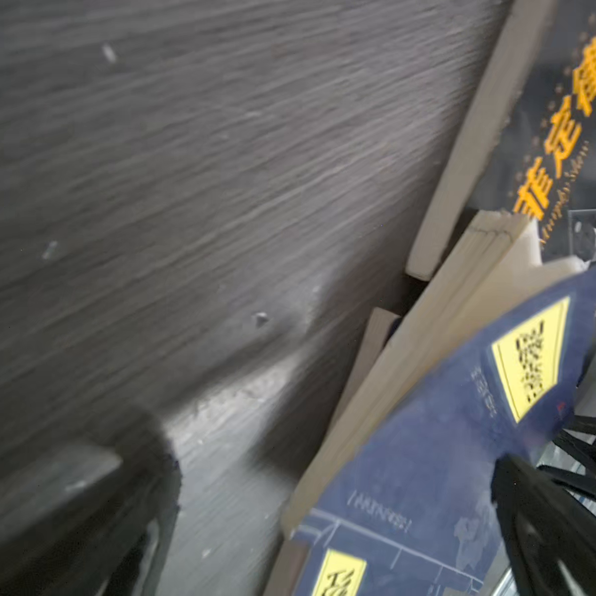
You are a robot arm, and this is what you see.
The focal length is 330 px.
Input: On the horizontal interval spanning the centers of the yellow label at column 528, row 348 and the navy book at column 399, row 528, which end, left or right, is the yellow label at column 528, row 348 at?
(1) left
(2) right
Output: 2
Input: Turned a quarter turn counterclockwise, would the yellow label at column 528, row 348 sit above the navy book at column 399, row 528 in the picture?
(1) no
(2) yes
Output: 2
Input: If the photo is cropped starting at the lower edge, would the navy book at column 399, row 528 be removed before the yellow label at column 528, row 348?
(1) yes
(2) no
Output: 1
